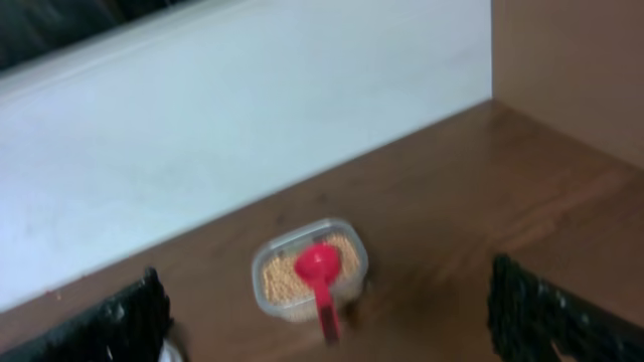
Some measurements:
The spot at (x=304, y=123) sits 0.64 meters from the camera.
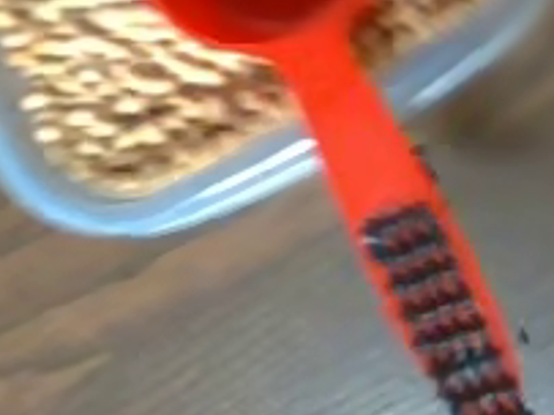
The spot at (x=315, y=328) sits 0.29 meters from the camera.
